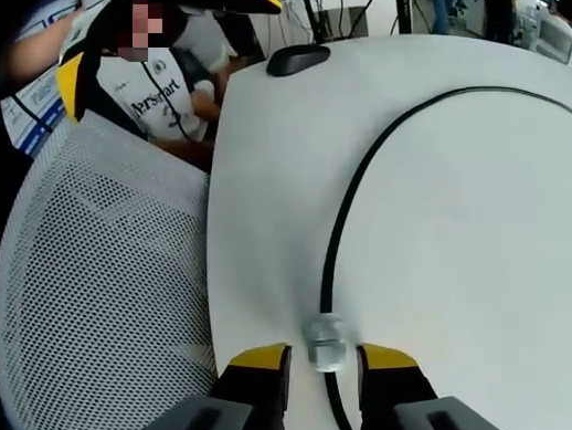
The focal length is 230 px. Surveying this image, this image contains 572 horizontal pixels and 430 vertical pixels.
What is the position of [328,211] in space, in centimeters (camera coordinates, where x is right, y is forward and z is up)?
(3.0, 16.4, 0.2)

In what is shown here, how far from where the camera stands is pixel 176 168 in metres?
0.211

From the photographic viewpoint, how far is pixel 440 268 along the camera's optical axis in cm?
11.8

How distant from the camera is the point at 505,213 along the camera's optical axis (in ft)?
0.379

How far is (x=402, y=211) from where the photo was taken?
0.477 feet

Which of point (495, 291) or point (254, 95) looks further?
point (254, 95)

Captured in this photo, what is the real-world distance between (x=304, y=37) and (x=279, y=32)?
0.174 meters

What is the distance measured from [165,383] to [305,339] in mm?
118

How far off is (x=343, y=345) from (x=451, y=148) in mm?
177

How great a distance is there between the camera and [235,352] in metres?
0.132

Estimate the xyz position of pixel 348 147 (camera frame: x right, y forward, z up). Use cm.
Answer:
(5.2, 19.0, 5.9)

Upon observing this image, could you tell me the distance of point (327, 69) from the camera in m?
0.283

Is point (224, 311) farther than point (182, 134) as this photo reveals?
No

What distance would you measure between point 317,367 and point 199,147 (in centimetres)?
58.6

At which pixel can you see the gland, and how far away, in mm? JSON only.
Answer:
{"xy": [326, 345], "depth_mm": 101}

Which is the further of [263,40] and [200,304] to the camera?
[263,40]

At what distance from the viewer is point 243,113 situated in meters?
0.276

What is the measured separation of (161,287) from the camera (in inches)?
6.46

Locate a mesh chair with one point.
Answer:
(98, 291)
